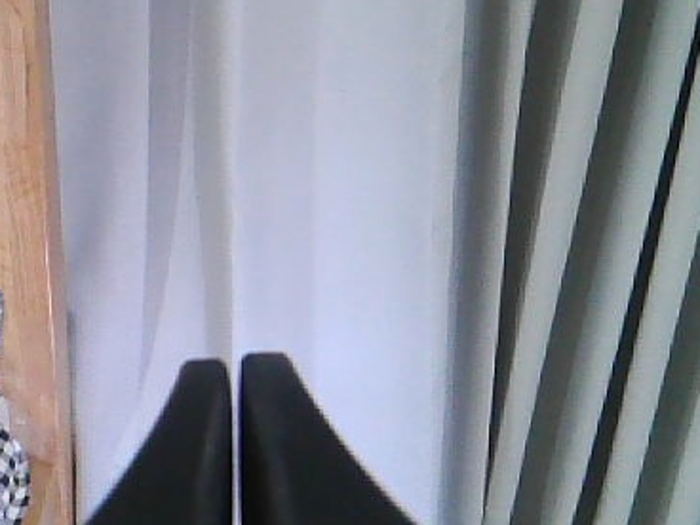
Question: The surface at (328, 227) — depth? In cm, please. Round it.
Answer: 97 centimetres

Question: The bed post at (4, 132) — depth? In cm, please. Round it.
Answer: 78 centimetres

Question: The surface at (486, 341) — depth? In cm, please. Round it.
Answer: 115 centimetres

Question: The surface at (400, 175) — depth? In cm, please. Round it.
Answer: 95 centimetres

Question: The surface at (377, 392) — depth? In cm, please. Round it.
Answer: 103 centimetres

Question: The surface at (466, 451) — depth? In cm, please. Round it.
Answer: 122 centimetres

